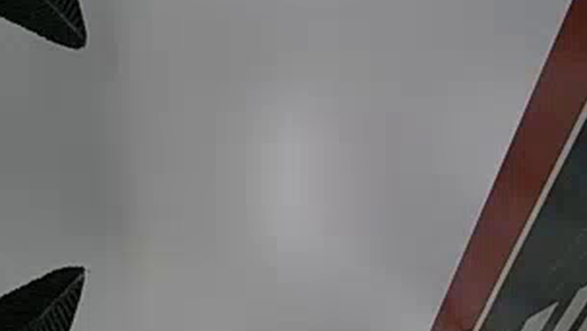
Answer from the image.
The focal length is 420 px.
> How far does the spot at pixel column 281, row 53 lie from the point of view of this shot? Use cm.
29
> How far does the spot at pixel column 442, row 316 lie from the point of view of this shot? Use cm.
304
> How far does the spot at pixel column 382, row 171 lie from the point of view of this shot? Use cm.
41
